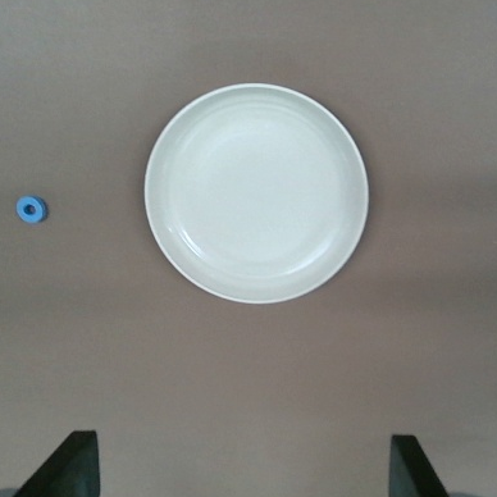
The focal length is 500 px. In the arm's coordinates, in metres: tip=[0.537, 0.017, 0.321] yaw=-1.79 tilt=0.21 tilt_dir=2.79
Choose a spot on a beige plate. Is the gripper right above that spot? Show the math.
Beige plate: pixel (255, 194)
Spot straight below the gripper: (275, 219)
Gap right in the image ≈ -0.019 m
Gap up in the image ≈ 0.025 m
Image right, in the arm's axes = (cos(yaw), sin(yaw)) = (cos(-1.79), sin(-1.79)) = (-0.217, -0.976)
Image up, in the arm's axes = (-sin(yaw), cos(yaw)) = (0.976, -0.217)
Move = gap right × image right + gap up × image up = -0.019 × (-0.217, -0.976) + 0.025 × (0.976, -0.217) = (0.029, 0.013) m
New position = tip + move = (0.537, 0.017) + (0.029, 0.013) = (0.566, 0.030) m
Distance to move = √(0.029² + 0.013²) = 0.032 m
Lined up (within 0.02 m)? 0.032 ≥ 0.02, so no
